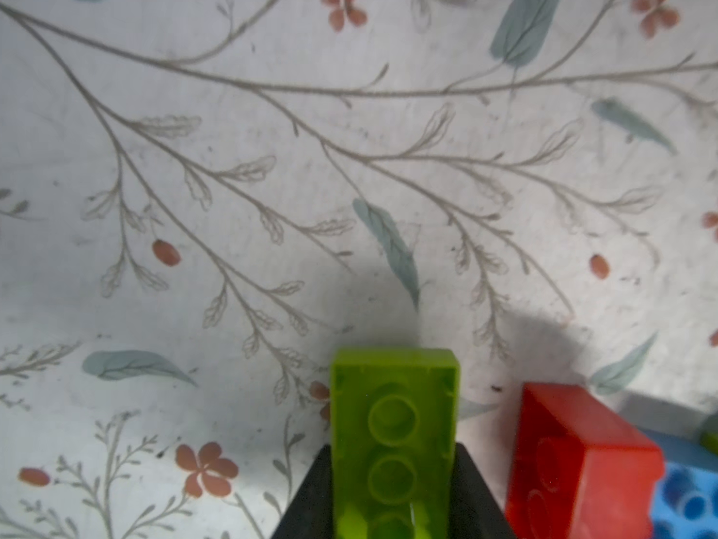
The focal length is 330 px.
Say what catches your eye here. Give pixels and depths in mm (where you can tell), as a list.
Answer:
- blue brick (700, 506): 79 mm
- red brick (574, 470): 72 mm
- green brick (393, 389)

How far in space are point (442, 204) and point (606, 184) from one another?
0.05 metres

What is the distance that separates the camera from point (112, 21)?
0.299 feet

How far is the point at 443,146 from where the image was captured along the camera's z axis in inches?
3.62

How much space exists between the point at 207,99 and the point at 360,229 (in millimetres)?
52

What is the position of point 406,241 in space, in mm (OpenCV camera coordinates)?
(15, -8, 96)

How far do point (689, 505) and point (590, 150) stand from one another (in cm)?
9.8

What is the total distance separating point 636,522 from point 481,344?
2.07 inches

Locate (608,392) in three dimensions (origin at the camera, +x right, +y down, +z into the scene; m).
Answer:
(0.083, 0.038, 0.099)

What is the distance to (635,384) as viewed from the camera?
9.9 cm

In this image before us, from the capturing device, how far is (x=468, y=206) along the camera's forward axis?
0.09 m

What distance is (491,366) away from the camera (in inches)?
3.91

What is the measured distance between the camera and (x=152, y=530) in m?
0.11

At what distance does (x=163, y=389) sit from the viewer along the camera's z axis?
103mm

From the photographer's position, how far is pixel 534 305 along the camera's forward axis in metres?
0.10
